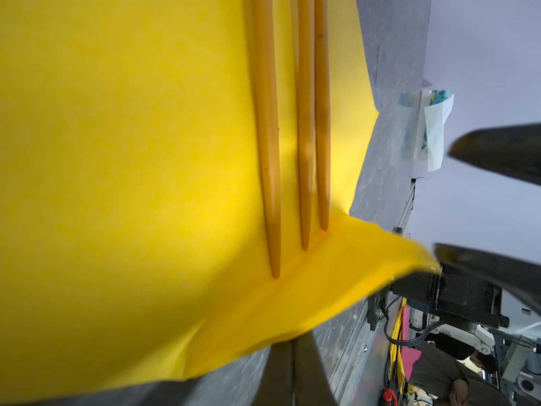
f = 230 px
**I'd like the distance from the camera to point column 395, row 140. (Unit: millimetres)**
309 millimetres

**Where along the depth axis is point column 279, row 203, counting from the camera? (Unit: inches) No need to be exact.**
4 inches

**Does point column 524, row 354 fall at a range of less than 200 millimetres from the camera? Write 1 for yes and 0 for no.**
0

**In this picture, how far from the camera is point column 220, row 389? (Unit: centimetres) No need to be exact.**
10 centimetres

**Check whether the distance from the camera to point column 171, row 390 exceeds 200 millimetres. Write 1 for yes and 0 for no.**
0

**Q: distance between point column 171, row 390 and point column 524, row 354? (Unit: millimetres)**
912 millimetres

